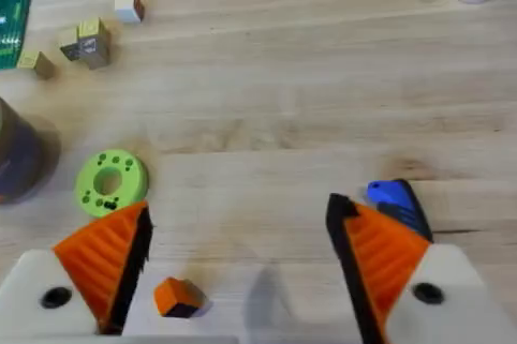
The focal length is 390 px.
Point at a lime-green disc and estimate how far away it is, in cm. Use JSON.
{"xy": [113, 175], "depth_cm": 50.9}
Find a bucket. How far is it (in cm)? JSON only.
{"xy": [3, 176], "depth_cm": 47.9}
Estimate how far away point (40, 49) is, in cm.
62.6
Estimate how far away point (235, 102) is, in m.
0.526
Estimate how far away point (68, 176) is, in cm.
53.2
